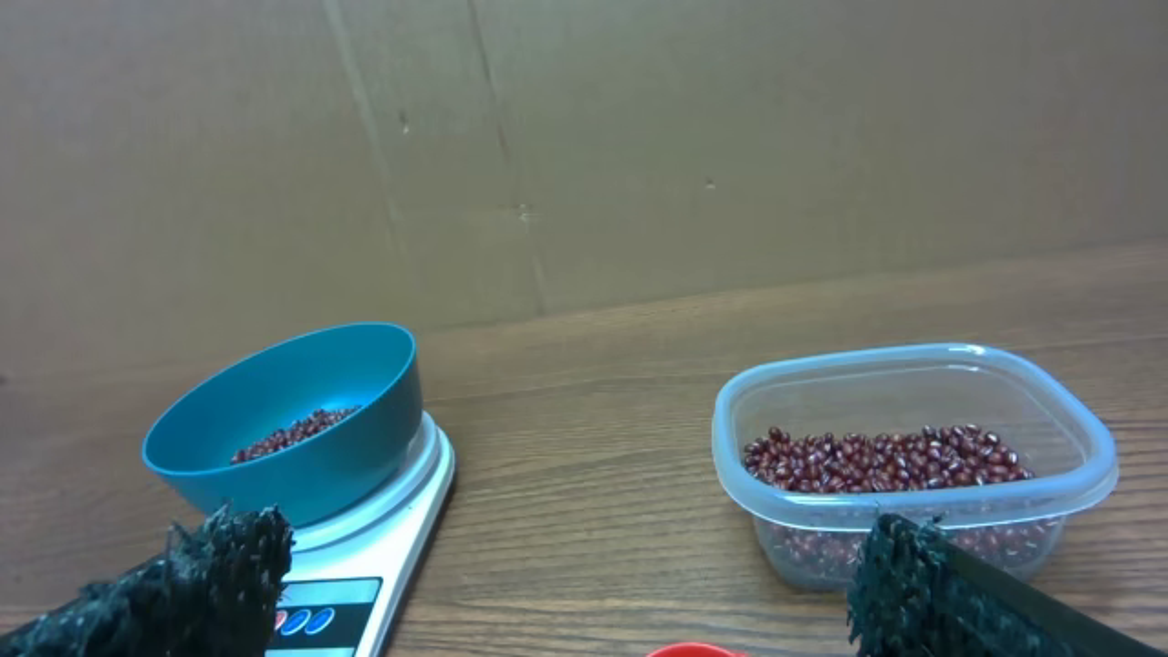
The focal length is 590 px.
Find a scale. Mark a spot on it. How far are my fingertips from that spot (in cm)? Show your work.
Where the fingertips would meet: at (577, 543), depth ≈ 9.5 cm
Scale: at (358, 550), depth ≈ 34.3 cm
Forward = object depth − fingertip depth = 34.3 − 9.5 = 24.8 cm
Right of the fingertips ≈ -12.8 cm
Down from the fingertips ≈ 9.6 cm
Straight-line distance = √(forward² + right² + down²) = √(24.8² + (-12.8)² + 9.6²) = 29.5 cm
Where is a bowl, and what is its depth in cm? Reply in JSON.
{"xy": [338, 367], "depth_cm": 45.0}
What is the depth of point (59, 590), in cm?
40.4
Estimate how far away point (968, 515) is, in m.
0.227
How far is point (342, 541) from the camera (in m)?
0.346
